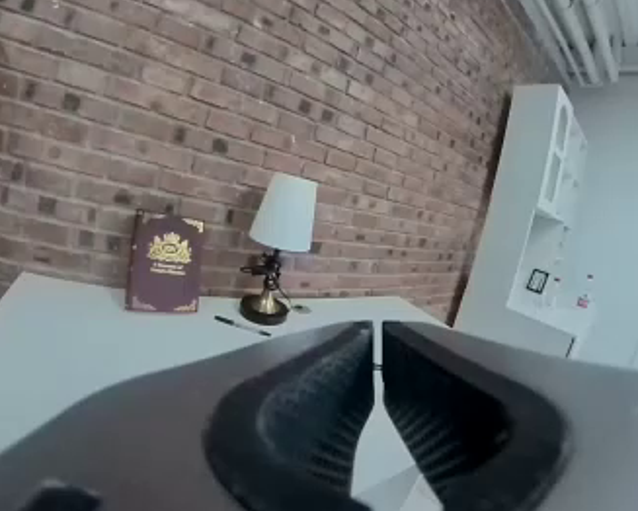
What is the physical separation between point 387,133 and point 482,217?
877mm

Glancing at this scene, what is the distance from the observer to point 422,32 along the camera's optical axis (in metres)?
0.849

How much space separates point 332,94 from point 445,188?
70.5 cm

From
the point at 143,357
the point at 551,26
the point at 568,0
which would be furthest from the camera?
the point at 551,26

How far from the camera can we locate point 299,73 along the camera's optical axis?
723 mm

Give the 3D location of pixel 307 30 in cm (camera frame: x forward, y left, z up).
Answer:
(67.7, 5.6, 62.9)

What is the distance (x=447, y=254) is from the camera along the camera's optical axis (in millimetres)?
1381

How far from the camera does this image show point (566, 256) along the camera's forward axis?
6.115 feet

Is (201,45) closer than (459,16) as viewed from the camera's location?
Yes

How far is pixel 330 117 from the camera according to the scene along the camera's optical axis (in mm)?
824

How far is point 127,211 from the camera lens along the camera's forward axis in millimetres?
665

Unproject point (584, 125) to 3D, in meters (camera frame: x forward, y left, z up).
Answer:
(1.645, -2.174, 0.949)

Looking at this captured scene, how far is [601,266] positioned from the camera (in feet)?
5.462

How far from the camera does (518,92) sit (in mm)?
1154

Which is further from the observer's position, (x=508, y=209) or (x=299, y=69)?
(x=508, y=209)

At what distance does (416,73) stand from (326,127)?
1.493ft

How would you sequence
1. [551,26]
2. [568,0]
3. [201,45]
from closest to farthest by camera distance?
[201,45] → [568,0] → [551,26]

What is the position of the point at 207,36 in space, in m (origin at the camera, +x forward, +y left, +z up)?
(0.579, 0.298, 0.512)

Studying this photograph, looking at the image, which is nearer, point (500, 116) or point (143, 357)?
point (143, 357)

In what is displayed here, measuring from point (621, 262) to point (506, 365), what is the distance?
2.619 meters

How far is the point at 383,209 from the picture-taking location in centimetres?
106.1

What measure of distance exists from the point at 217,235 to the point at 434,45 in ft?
3.475

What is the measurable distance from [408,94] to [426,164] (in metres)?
0.303
